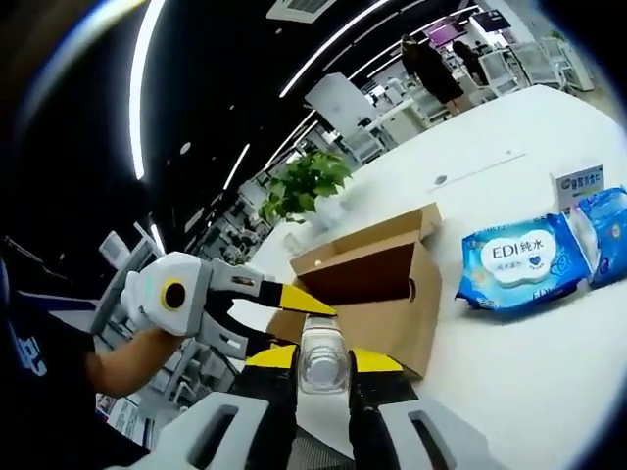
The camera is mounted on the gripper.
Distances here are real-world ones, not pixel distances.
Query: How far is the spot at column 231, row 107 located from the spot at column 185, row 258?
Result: 4.159 metres
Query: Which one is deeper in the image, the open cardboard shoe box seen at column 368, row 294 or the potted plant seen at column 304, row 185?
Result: The potted plant
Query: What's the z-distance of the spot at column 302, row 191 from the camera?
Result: 0.696 metres
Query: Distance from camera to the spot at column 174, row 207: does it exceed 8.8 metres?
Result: Nope
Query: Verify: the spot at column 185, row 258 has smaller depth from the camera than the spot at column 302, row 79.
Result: Yep
